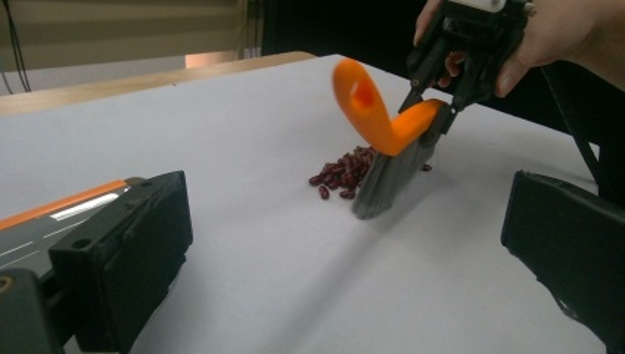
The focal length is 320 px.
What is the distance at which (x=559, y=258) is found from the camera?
0.249 feet

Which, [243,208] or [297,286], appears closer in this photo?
[297,286]

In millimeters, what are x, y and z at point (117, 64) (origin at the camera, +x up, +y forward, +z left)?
(494, 1387, 853)

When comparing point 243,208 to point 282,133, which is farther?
point 282,133

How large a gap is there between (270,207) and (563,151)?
44.5 cm

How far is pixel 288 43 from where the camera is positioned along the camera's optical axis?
1.415 metres

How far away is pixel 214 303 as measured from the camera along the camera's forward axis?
184mm

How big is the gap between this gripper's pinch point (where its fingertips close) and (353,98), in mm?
95

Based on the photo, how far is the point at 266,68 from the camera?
56.1 centimetres

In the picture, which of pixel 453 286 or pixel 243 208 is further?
pixel 243 208

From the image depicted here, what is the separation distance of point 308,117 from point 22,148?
289 millimetres

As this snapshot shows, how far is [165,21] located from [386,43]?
3.423ft

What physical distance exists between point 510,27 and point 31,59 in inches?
61.31

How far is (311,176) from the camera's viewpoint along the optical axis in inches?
12.01

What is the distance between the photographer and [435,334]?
0.188 m

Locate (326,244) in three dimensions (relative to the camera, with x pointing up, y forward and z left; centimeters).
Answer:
(-4.9, 23.6, -1.0)

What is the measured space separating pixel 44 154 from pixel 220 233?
18.0cm

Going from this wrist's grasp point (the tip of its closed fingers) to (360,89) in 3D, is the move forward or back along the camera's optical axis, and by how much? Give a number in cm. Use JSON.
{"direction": "forward", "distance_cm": 7.8}

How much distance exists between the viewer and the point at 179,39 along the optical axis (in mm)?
1522

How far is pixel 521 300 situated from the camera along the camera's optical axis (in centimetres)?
21.8

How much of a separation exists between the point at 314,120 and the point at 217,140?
13.2 centimetres

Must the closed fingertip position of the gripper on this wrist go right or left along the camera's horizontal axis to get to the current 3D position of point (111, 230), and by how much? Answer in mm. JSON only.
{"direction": "left", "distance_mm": 49}

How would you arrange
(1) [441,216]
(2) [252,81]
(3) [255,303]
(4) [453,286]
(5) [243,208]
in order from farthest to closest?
(2) [252,81] → (1) [441,216] → (5) [243,208] → (4) [453,286] → (3) [255,303]

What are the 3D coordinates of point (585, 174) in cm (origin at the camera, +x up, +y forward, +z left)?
(0.3, 40.0, -34.5)

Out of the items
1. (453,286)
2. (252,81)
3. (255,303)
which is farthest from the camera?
(252,81)

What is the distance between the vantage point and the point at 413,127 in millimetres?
250

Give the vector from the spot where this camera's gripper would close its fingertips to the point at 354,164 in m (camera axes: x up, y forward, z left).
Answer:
(0.015, 0.213, -0.033)
